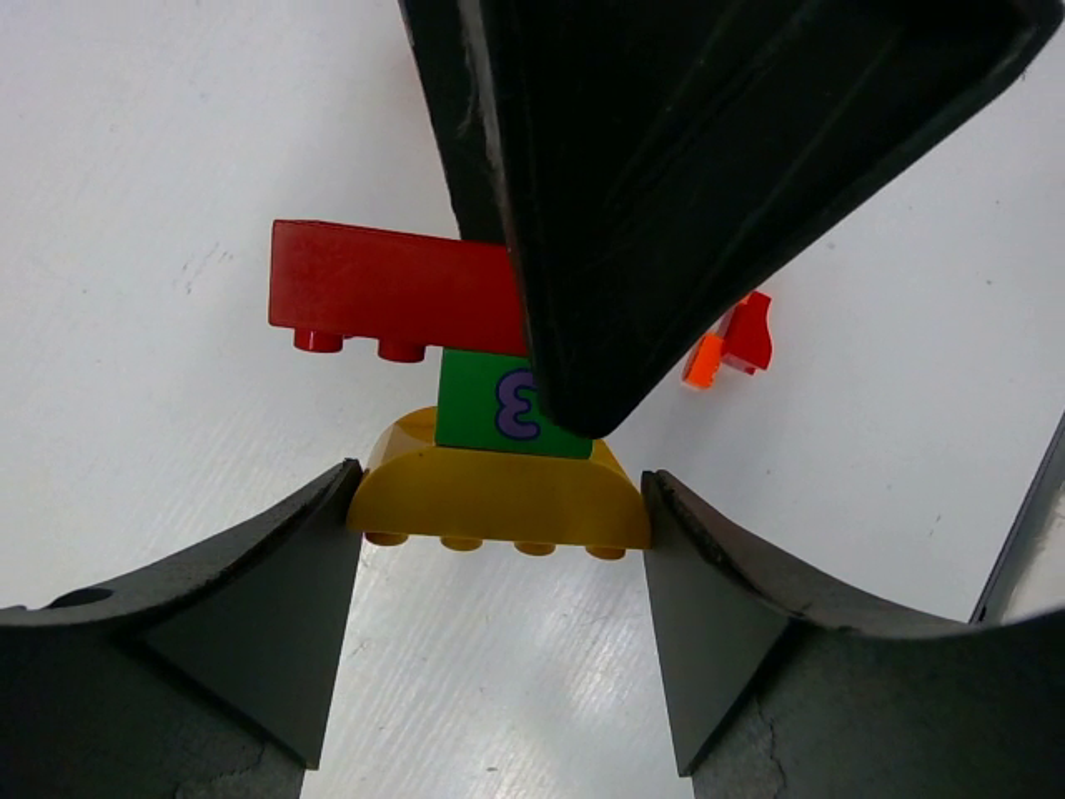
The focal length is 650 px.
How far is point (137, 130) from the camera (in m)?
0.295
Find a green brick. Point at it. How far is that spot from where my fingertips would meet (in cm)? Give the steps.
Where the fingertips would meet: at (504, 481), depth ≈ 14.9 cm
Green brick: at (486, 403), depth ≈ 12.7 cm
Forward = object depth - fingertip depth = 12.7 - 14.9 = -2.2 cm
Right of the fingertips ≈ -0.3 cm
Down from the fingertips ≈ -1.8 cm
Distance = sqrt(forward^2 + right^2 + down^2) = sqrt((-2.2)^2 + (-0.3)^2 + (-1.8)^2) = 2.9 cm
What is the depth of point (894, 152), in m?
0.077
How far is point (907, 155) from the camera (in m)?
0.077
